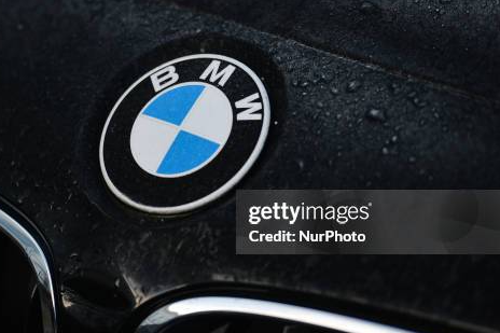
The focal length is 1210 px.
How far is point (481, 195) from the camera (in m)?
0.491
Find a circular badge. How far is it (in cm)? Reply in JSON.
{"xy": [183, 134], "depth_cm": 53.5}
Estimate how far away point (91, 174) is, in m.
0.550
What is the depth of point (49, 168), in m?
0.558
